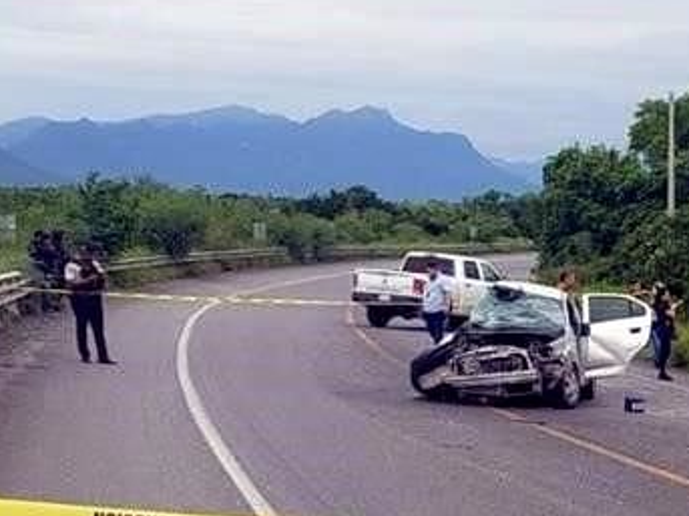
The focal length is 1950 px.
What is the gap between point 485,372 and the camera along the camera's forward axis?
74.9 feet

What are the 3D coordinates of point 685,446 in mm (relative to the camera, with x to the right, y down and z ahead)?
(3400, 1876, 19150)

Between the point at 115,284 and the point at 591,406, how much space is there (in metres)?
29.4

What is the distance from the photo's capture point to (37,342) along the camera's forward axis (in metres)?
31.3

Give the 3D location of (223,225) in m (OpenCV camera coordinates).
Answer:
(-4.36, -1.15, 71.73)

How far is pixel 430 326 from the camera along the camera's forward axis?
2949cm

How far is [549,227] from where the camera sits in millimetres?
75246

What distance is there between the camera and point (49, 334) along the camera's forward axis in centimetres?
3331

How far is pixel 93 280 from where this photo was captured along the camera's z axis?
27120mm

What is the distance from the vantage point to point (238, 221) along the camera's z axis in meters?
74.9

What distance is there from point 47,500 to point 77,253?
1470cm

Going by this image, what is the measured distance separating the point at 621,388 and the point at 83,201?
133ft

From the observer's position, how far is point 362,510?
12.7 m

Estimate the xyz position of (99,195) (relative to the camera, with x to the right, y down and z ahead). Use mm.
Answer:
(-8237, -2067, 66878)

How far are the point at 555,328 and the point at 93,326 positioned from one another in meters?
7.11

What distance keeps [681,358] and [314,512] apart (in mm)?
25484

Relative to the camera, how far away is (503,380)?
22.7 metres
